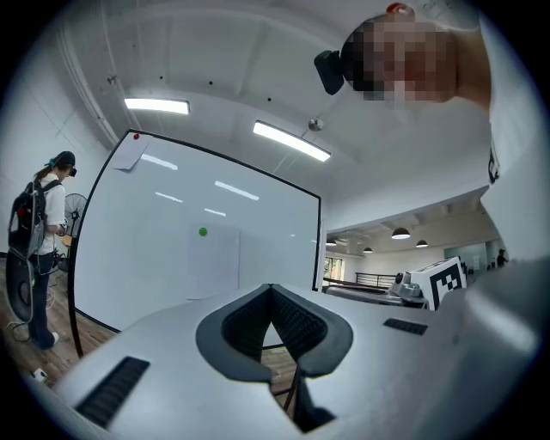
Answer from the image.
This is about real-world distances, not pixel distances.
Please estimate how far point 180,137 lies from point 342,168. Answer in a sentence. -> They're about 13.1 ft apart.
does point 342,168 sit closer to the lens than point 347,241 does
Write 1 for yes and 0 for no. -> 1
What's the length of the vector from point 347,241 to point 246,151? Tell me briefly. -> Estimated: 14.5 ft.
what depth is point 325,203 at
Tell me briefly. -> About 11.2 ft.
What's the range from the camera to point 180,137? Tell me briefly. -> Roughly 7.9 ft.
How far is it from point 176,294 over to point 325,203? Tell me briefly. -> Just about 11.8 ft.
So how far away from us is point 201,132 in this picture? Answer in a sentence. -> Point 201,132 sits about 7.8 ft away.
